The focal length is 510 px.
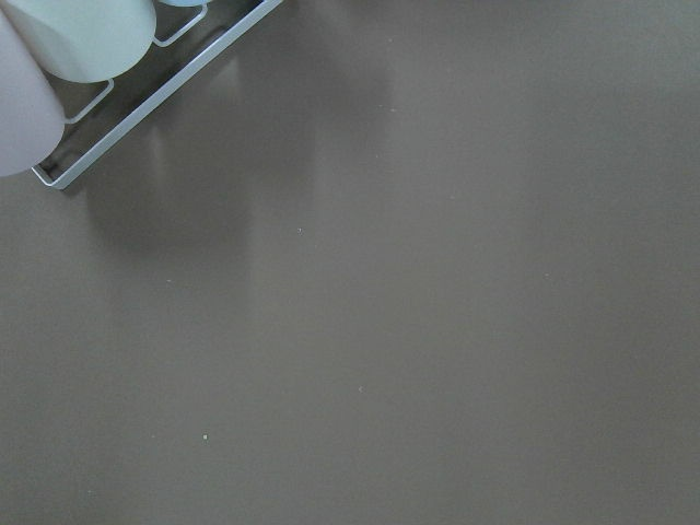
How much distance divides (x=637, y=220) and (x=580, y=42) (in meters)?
0.137

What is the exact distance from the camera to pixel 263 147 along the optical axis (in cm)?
37.4

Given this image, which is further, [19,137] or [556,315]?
[556,315]

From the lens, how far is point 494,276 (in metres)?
0.369

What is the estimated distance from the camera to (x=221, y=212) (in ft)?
1.227

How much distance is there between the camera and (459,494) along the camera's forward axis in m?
0.365

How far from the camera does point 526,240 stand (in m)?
0.369

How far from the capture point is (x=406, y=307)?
0.369m

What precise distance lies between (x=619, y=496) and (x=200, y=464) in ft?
0.992

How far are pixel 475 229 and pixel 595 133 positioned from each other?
0.366ft

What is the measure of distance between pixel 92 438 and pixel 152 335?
8.7 centimetres

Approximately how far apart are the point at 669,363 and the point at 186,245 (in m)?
0.360

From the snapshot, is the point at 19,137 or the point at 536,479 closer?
the point at 19,137

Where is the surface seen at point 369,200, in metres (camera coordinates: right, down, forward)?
(0.014, -0.047, 0.372)

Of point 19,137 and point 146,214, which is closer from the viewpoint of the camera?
point 19,137

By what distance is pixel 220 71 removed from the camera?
0.376 m

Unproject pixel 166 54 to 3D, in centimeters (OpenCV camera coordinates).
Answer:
(-13.5, -15.5, 37.3)

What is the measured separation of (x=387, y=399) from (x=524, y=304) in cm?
12.0

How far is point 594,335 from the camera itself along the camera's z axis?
36.6cm

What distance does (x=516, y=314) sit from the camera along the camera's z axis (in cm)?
36.8

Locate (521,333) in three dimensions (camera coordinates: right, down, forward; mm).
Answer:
(123, 49, 367)
